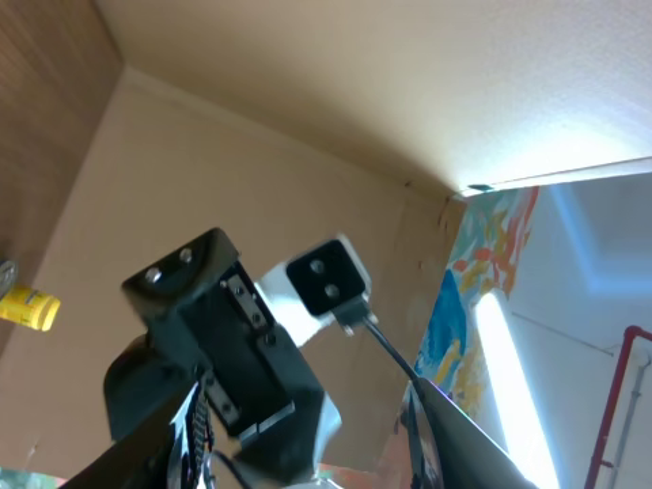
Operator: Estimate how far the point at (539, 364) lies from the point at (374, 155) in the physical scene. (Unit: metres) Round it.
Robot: about 2.4 m
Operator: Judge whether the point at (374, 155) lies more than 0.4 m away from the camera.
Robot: yes
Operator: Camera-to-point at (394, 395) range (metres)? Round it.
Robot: about 1.0 m
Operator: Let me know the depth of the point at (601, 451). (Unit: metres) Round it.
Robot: about 2.0 m
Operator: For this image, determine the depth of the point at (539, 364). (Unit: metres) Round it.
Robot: about 2.7 m
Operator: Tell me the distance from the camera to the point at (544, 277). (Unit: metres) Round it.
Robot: about 2.9 m
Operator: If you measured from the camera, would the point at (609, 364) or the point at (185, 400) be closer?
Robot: the point at (185, 400)
